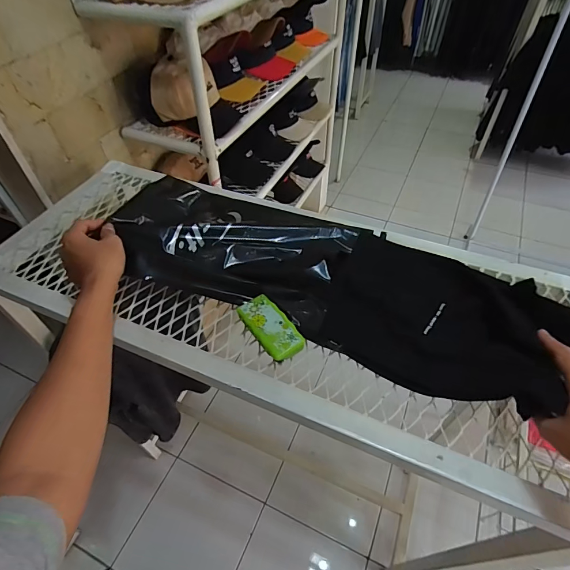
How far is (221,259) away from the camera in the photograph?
58.6cm

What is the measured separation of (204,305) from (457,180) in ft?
8.45

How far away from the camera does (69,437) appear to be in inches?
12.99

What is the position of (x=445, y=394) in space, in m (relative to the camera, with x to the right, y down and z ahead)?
(0.203, 0.140, 0.453)

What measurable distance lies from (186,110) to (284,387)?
28.07 inches

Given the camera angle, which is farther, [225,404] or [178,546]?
[225,404]

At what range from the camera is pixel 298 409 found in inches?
17.71

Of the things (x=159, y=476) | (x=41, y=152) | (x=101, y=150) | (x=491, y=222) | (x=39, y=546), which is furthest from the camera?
(x=491, y=222)

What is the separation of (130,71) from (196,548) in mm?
1512

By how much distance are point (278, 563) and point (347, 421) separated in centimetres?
108.9

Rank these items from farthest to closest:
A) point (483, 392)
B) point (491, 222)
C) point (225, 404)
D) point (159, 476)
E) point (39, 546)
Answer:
point (491, 222)
point (225, 404)
point (159, 476)
point (483, 392)
point (39, 546)

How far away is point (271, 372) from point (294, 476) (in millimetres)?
1083

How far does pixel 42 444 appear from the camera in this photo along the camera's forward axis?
0.32 m

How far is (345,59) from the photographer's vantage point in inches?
81.81

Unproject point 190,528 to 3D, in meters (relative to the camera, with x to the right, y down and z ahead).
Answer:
(-0.346, 0.889, 1.270)

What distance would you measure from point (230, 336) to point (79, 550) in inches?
48.25

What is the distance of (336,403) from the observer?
0.46 meters

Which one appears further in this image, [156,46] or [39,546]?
[156,46]

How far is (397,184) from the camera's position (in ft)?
8.48

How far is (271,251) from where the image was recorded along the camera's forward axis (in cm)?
59.7

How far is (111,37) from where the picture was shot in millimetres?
851

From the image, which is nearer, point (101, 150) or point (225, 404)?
point (101, 150)

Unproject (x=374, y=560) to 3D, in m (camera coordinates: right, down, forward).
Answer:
(0.306, 0.942, 1.195)
